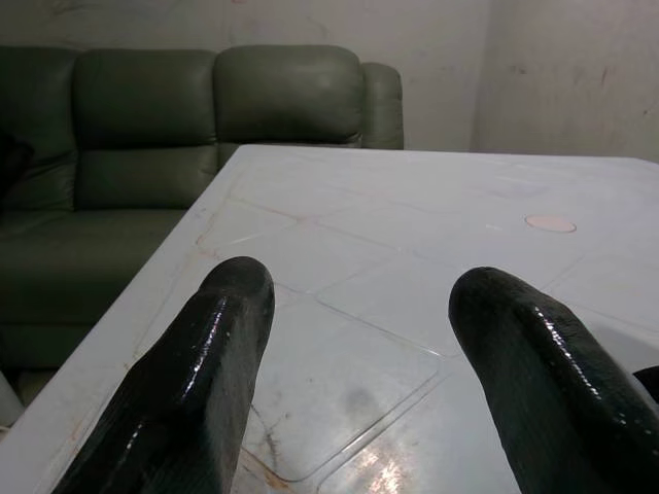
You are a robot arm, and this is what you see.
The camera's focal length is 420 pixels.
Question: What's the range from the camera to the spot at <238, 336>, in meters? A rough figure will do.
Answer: 0.07

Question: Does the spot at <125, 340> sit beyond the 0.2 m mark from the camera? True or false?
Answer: True.

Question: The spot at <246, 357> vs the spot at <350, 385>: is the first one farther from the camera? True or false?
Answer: False.

